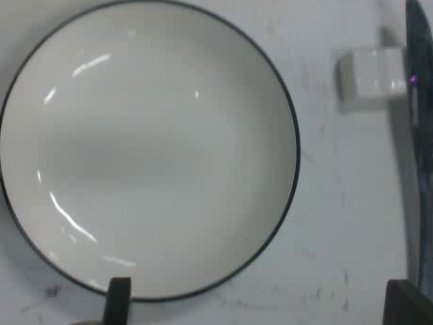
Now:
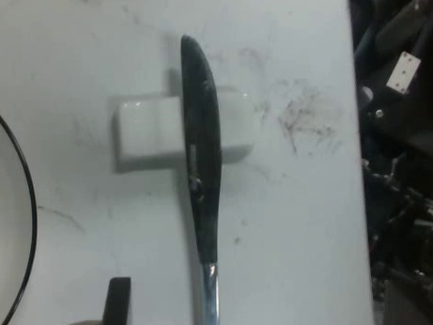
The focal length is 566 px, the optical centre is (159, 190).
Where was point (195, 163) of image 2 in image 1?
[416, 102]
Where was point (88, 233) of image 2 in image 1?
[317, 162]
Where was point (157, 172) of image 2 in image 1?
[373, 112]
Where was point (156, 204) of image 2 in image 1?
[373, 139]
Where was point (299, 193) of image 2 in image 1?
out of view
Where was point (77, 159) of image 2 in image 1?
[306, 100]
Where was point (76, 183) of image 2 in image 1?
[306, 120]
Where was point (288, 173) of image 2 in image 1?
out of view
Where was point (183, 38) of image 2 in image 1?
out of view
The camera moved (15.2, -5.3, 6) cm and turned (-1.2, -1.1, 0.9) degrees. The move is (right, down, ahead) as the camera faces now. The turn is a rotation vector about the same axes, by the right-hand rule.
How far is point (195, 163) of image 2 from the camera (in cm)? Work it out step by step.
Match in image 1: (416, 102)
Lens distortion: small
With the camera's turn undone = (416, 102) rotated by (1.2, 1.1, -0.9) degrees = (429, 85)
Shift in x = 429 - 195 = 234 px
Pixels from centre = 429 - 159 = 270 px
Depth = (focal length * move right - pixels from centre * move ahead) / shift = (566 * 15.2 - 270 * 6) / 234 = (8603.2 - 1620) / 234 = 6983.2 / 234 = 29.8 cm
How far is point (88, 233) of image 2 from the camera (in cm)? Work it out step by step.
Match in image 1: (317, 162)
Lens distortion: small
With the camera's turn undone = (317, 162) rotated by (1.2, 1.1, -0.9) degrees = (328, 147)
Shift in x = 328 - 88 = 240 px
Pixels from centre = 328 - 159 = 169 px
Depth = (focal length * move right - pixels from centre * move ahead) / shift = (566 * 15.2 - 169 * 6) / 240 = (8603.2 - 1014) / 240 = 7589.2 / 240 = 31.6 cm
